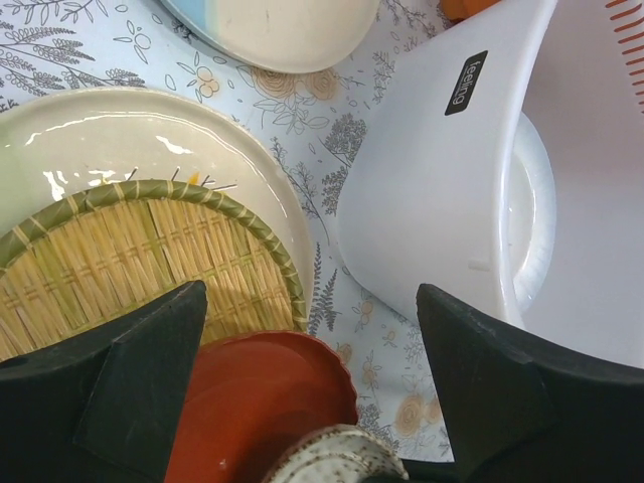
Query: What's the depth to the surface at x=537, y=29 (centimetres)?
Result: The camera is 19.7 centimetres from the surface at x=537, y=29.
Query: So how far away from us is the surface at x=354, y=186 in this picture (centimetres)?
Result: The surface at x=354, y=186 sits about 29.6 centimetres away.
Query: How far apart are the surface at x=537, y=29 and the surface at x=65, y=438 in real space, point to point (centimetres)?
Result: Looks like 24.8 centimetres.
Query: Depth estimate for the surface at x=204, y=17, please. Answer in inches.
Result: It's about 8.9 inches away.
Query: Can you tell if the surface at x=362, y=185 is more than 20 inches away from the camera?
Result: No
